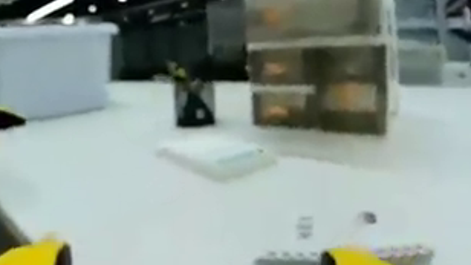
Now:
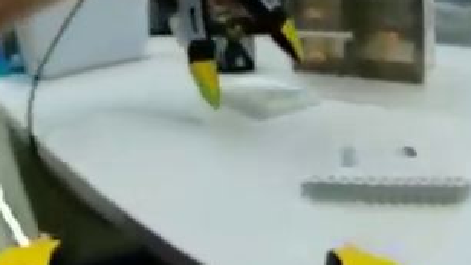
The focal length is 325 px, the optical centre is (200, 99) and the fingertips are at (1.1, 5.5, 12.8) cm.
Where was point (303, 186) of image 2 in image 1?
[257, 263]
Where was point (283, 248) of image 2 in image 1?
out of view
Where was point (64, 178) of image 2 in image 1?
[17, 238]
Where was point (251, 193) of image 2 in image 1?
out of view
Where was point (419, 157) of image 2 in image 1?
[379, 223]
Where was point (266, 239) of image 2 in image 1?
out of view
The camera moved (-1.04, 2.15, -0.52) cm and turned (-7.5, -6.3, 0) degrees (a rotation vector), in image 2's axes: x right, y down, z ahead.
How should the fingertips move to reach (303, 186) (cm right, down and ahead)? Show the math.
In image 1: (257, 263)
Lens distortion: too large to triangulate
Depth by eye ≈ 18.8 cm
Right of the camera ≈ 6.4 cm
Down from the camera ≈ 5.3 cm
Offset = (right, down, depth) - fingertips = (6.4, 5.3, 18.8) - (1.1, 5.5, 12.8) = (5.3, -0.2, 6.0) cm
Between the fingers? no
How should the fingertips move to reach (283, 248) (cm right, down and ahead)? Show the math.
In image 1: out of view, so can't triangulate
Depth by eye ≈ 14.7 cm
Right of the camera ≈ 4.2 cm
Down from the camera ≈ 7.5 cm
Offset = (right, down, depth) - fingertips = (4.2, 7.5, 14.7) - (1.1, 5.5, 12.8) = (3.1, 2.0, 1.9) cm
Between the fingers? no
